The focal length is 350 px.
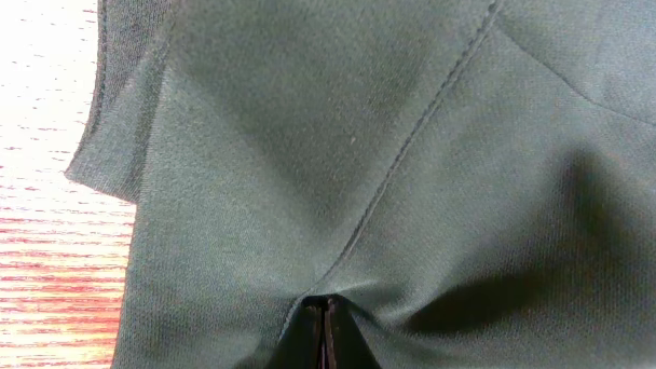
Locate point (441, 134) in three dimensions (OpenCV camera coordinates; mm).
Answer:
(30, -13, 92)

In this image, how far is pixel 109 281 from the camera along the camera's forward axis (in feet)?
0.282

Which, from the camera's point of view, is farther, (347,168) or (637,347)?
(637,347)

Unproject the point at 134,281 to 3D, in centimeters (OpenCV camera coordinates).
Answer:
(-4.9, 2.4, 8.7)

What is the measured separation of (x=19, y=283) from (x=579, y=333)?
0.157 m

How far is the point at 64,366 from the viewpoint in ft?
0.289

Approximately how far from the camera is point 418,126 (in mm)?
91

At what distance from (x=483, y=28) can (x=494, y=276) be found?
0.230 feet

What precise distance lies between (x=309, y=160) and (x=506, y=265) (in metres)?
0.068

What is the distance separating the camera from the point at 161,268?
8.8 cm

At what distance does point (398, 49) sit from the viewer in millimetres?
86

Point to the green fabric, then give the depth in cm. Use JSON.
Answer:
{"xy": [413, 155], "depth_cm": 9.2}

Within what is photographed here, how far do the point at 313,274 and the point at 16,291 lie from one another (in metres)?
0.071

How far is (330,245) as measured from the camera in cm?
9.4

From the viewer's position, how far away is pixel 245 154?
0.284 feet

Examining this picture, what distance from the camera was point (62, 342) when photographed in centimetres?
8.7
